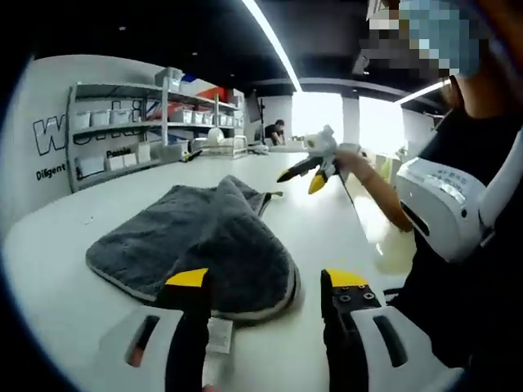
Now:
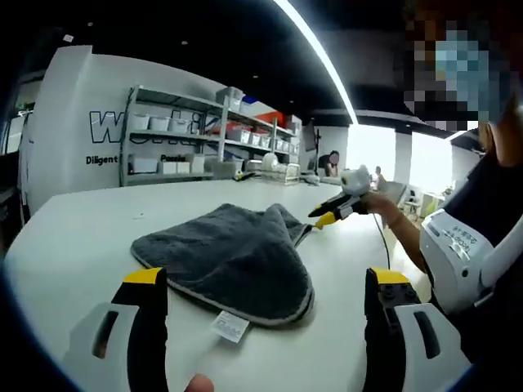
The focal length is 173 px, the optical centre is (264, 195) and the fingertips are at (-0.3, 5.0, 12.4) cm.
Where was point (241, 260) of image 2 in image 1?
[203, 245]
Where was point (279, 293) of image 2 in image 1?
[257, 277]
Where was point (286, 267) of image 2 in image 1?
[256, 243]
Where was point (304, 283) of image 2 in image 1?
[283, 259]
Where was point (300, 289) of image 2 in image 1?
[280, 267]
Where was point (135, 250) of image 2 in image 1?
[90, 259]
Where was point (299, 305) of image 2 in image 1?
[285, 287]
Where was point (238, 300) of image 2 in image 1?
[211, 296]
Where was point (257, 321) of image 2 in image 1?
[240, 318]
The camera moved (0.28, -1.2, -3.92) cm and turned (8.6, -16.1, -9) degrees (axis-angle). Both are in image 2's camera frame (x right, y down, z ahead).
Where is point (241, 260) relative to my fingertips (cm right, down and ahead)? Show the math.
Same point in image 1: (203, 245)
Lens distortion: small
Corrected for the turn = (203, 245) rotated by (-8.6, 16.1, 9) degrees = (243, 264)
Shift in y = 264 - 260 = 4 px, too small to triangulate
Estimated depth ~ 21.4 cm
Right of the camera ~ -3.0 cm
Down from the camera ~ 8.6 cm
Offset = (right, down, depth) - fingertips = (-3.0, 8.6, 21.4) - (-0.3, 5.0, 12.4) = (-2.7, 3.6, 9.0) cm
Between the fingers? no
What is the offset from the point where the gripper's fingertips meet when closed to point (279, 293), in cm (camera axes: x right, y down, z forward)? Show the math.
Same point in image 1: (257, 277)
Lens distortion: too large to triangulate
Estimated depth ~ 18.1 cm
Right of the camera ~ 1.8 cm
Down from the camera ~ 11.7 cm
Offset = (right, down, depth) - fingertips = (1.8, 11.7, 18.1) - (-0.3, 5.0, 12.4) = (2.1, 6.7, 5.7) cm
Between the fingers? no
